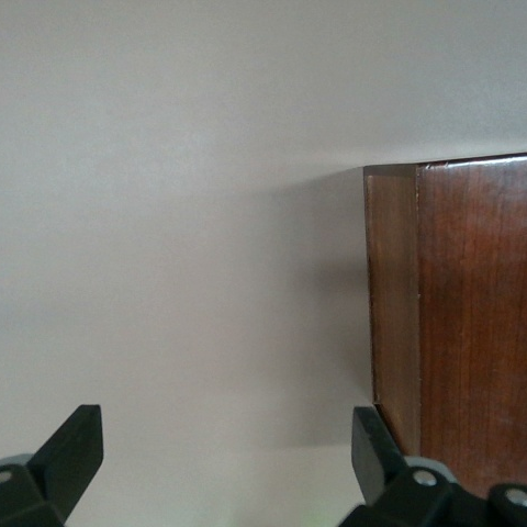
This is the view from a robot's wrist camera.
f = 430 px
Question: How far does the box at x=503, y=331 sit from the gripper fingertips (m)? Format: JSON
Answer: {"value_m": 0.311}

